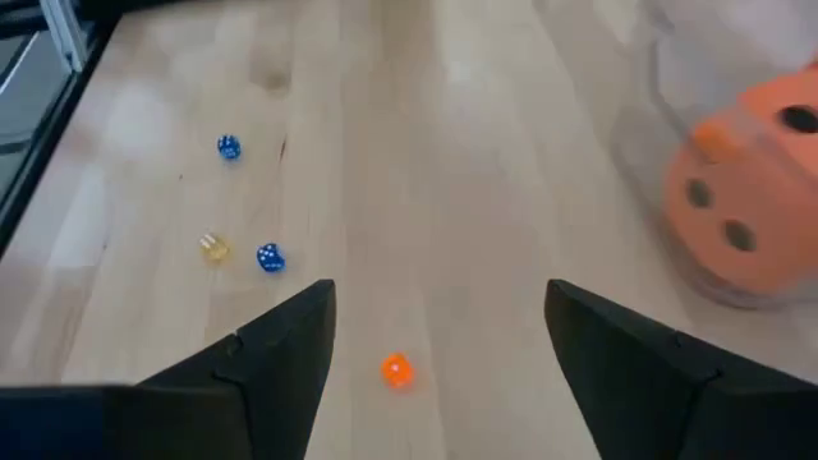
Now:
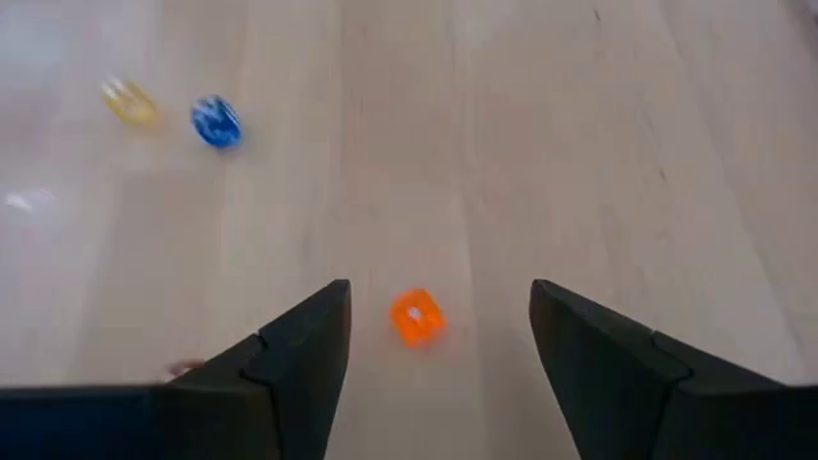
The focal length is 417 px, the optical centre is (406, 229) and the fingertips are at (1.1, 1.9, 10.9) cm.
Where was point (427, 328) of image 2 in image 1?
[403, 378]
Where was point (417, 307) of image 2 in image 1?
[397, 364]
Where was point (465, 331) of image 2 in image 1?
[429, 383]
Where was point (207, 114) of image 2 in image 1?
[267, 255]
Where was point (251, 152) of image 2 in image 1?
[291, 275]
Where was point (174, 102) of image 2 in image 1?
[242, 245]
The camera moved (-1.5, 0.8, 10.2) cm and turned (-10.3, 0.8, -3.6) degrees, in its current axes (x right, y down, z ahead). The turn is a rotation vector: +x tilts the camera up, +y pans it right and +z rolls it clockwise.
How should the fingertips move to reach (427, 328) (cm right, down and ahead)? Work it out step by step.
Match in image 1: (403, 378)
Lens distortion: small
Without the rotation = (403, 378) rotated by (10.3, -0.8, 3.6) degrees = (391, 297)
Parallax in x = 391 - 427 = -36 px
Pixels from centre = 391 - 406 = -15 px
Depth = (focal length · move right - pixels from centre · move ahead) / parallax = (417 · (-1.5) - (-15) · 10.2) / (-36) = (-625.5 - (-153)) / (-36) = -472.5 / (-36) = 13.1 cm
Right of the camera = (x - centre x) · depth / focal length = (427 - 406) · 13.1 / 417 = 0.7 cm
Down from the camera = (y - centre y) · depth / focal length = (328 - 229) · 13.1 / 417 = 3.1 cm
From the fingertips = (right, down, depth) - fingertips = (0.7, 3.1, 13.1) - (1.1, 1.9, 10.9) = (-0.4, 1.2, 2.2) cm
Between the fingers? no
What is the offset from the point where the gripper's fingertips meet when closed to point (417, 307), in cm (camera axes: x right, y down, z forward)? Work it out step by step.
Match in image 1: (397, 364)
Lens distortion: small
Without the rotation = (397, 364) rotated by (10.3, -0.8, 3.6) degrees = (386, 284)
Parallax in x = 386 - 417 = -31 px
Pixels from centre = 386 - 406 = -20 px
Depth = (focal length · move right - pixels from centre · move ahead) / parallax = (417 · (-1.5) - (-20) · 10.2) / (-31) = (-625.5 - (-204)) / (-31) = -421.5 / (-31) = 13.6 cm
Right of the camera = (x - centre x) · depth / focal length = (417 - 406) · 13.6 / 417 = 0.4 cm
Down from the camera = (y - centre y) · depth / focal length = (307 - 229) · 13.6 / 417 = 2.5 cm
From the fingertips = (right, down, depth) - fingertips = (0.4, 2.5, 13.6) - (1.1, 1.9, 10.9) = (-0.7, 0.6, 2.7) cm
Between the fingers? no
